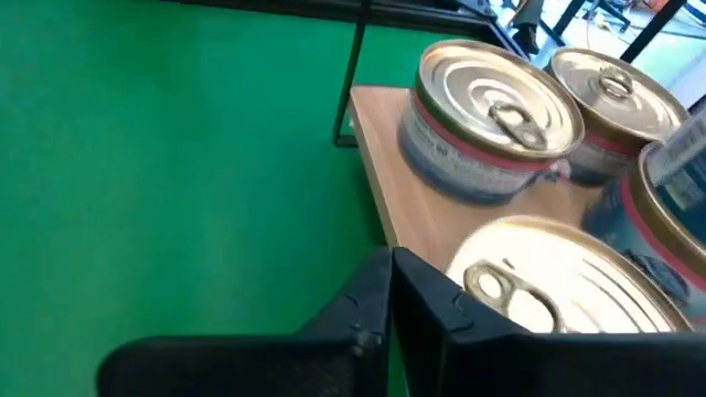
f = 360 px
<question>If the image were mirrored left to right before planning, on which side, right or left, would the lid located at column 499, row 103 appear?</question>
<answer>left</answer>
<question>If this photo were flipped top-to-bottom, on which side of centre would the lid be: left or right?</question>
<answer>right</answer>
